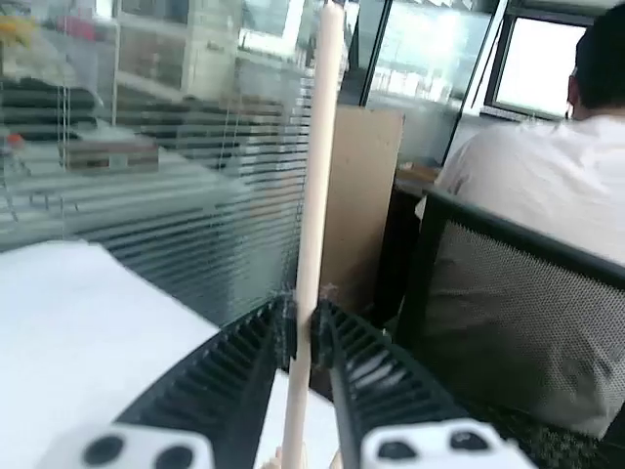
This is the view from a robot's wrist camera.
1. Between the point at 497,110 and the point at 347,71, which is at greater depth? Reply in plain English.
The point at 497,110, I'd say.
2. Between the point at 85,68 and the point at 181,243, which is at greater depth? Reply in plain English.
The point at 181,243, I'd say.
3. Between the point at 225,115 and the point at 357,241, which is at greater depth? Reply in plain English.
The point at 357,241, I'd say.
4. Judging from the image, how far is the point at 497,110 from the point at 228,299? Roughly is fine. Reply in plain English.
Straight line: 63 inches.
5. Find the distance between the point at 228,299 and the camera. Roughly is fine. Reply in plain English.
Maybe 44 inches.
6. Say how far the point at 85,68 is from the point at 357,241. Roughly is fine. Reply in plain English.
roughly 36 inches
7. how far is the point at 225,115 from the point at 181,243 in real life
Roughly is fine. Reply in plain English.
Around 11 inches, point to point.
